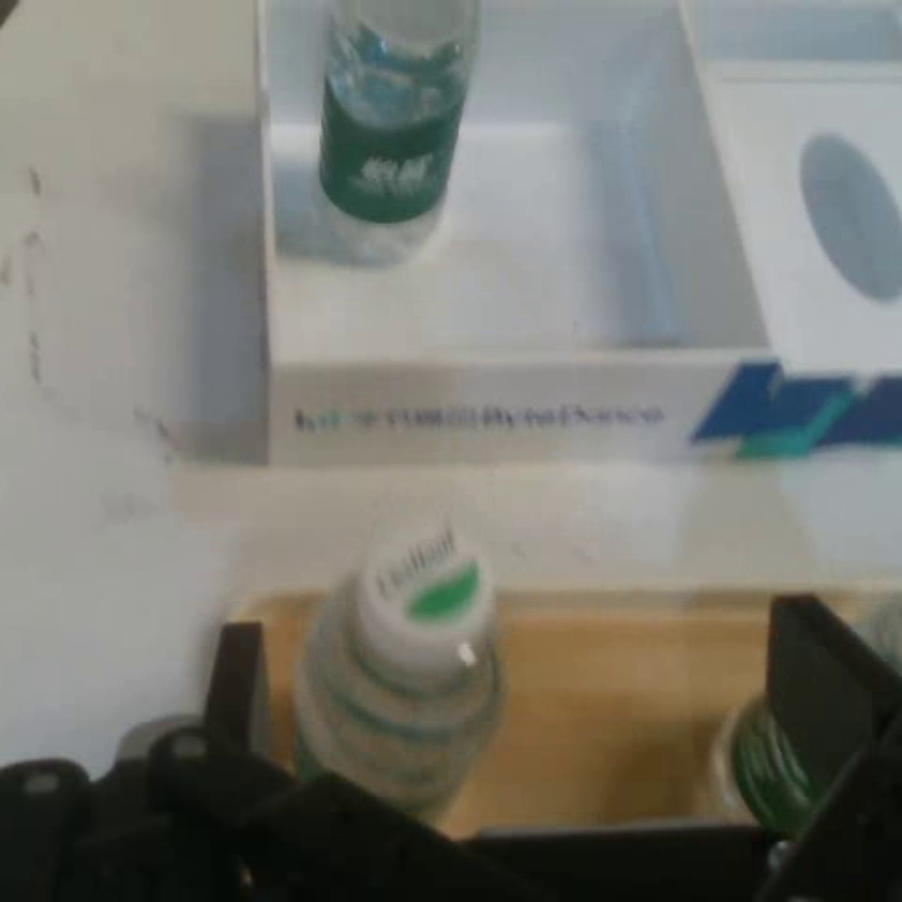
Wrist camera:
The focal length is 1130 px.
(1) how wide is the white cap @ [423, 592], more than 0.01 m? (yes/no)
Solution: yes
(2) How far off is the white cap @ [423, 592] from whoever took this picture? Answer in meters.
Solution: 0.262
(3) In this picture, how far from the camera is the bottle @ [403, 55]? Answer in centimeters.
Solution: 43.2
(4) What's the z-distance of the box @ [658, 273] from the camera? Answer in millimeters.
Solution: 547
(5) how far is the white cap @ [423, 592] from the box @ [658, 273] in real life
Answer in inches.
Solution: 13.4
